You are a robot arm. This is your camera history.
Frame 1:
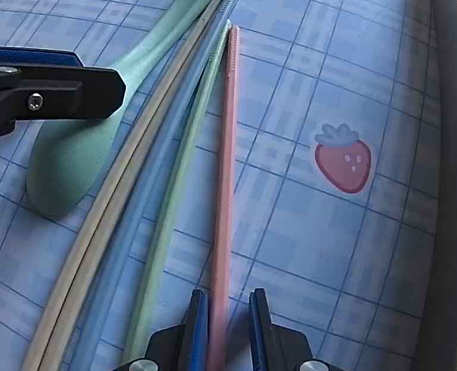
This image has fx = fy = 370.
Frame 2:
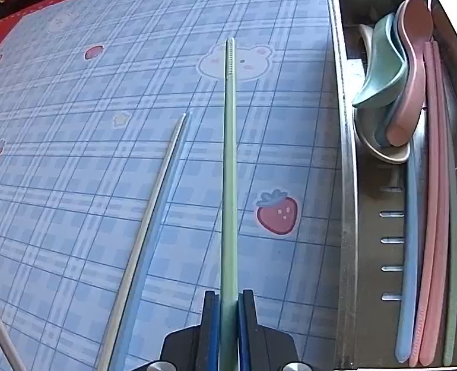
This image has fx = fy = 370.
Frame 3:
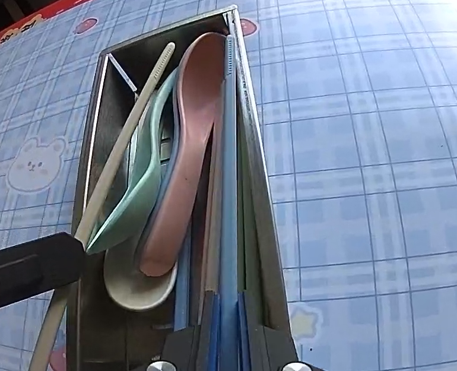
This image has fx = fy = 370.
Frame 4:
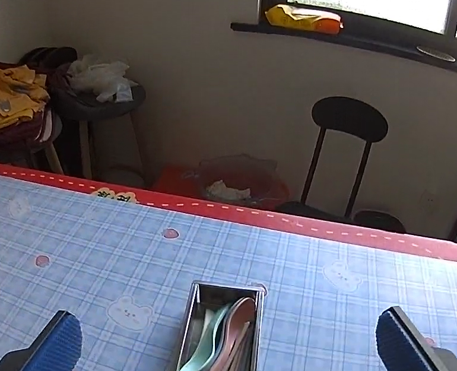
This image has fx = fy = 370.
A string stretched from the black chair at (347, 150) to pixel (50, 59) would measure 45 inches.
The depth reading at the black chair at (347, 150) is 51 inches.
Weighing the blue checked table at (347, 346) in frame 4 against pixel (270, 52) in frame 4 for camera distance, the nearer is the blue checked table at (347, 346) in frame 4.
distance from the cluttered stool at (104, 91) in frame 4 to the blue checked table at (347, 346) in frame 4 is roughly 41 inches
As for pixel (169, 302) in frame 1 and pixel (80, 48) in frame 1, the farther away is pixel (80, 48) in frame 1.
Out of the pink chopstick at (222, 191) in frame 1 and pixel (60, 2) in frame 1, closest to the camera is the pink chopstick at (222, 191) in frame 1.
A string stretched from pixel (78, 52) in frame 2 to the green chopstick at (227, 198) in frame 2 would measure 14 inches.
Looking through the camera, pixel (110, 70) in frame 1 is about 5 inches away.
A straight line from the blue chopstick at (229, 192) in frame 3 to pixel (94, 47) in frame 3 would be 10 inches long.
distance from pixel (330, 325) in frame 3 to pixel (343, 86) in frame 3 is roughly 5 inches
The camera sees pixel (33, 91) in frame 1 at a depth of 4 inches.
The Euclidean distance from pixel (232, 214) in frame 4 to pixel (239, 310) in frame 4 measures 9 inches.
